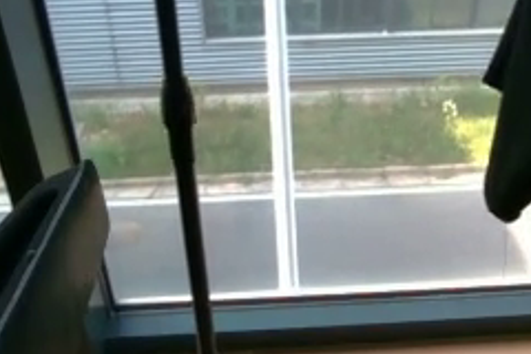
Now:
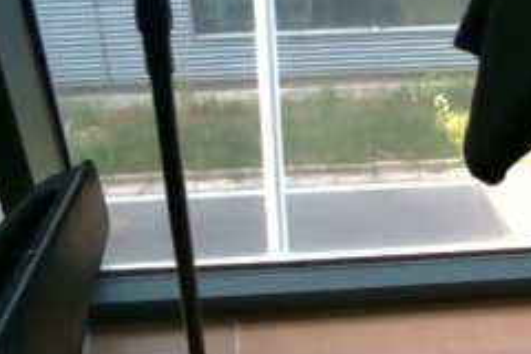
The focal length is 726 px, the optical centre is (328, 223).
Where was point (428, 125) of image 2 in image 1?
[437, 130]
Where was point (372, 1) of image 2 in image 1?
[382, 5]
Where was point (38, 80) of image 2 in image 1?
[51, 84]
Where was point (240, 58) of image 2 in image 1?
[250, 62]
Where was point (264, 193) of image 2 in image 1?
[274, 196]
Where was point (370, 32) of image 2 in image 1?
[381, 36]
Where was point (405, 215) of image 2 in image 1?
[415, 218]
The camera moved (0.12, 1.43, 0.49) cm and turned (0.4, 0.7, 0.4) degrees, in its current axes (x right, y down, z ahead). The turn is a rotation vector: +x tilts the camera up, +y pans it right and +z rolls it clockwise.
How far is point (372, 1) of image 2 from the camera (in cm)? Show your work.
In image 1: (382, 5)
Lens distortion: small
With the camera's turn undone = (382, 5) rotated by (-0.4, -0.7, -0.4) degrees = (371, 10)
Parallax in y = 10 - 1 = 9 px, too small to triangulate
Estimated depth ≈ 104.6 cm
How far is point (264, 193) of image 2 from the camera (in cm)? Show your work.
In image 1: (274, 196)
Lens distortion: small
With the camera's turn undone = (274, 196) rotated by (-0.4, -0.7, -0.4) degrees = (265, 201)
Parallax in y = 201 - 193 = 8 px, too small to triangulate
Estimated depth ≈ 124.0 cm
